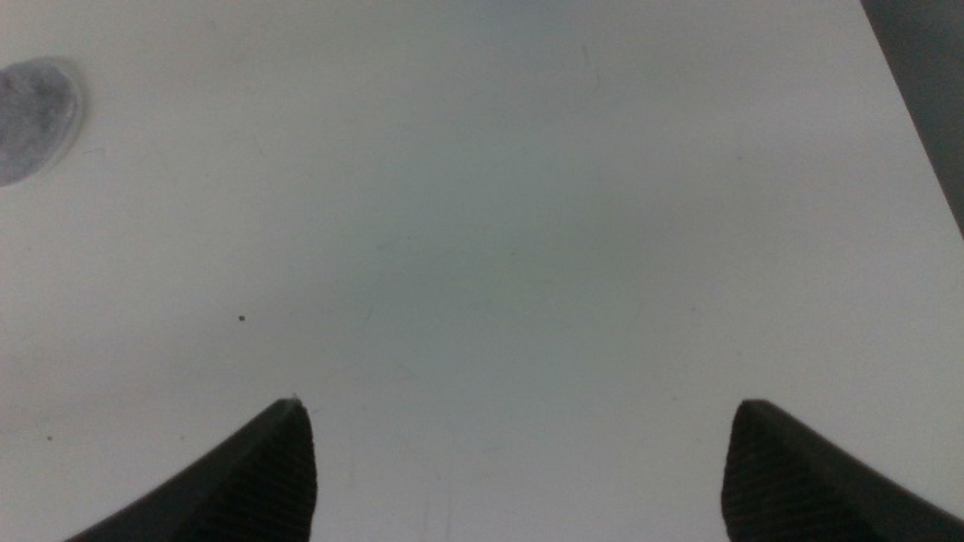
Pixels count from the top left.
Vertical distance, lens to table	33.2 centimetres
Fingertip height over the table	21.1 centimetres
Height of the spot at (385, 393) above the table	0.0 centimetres
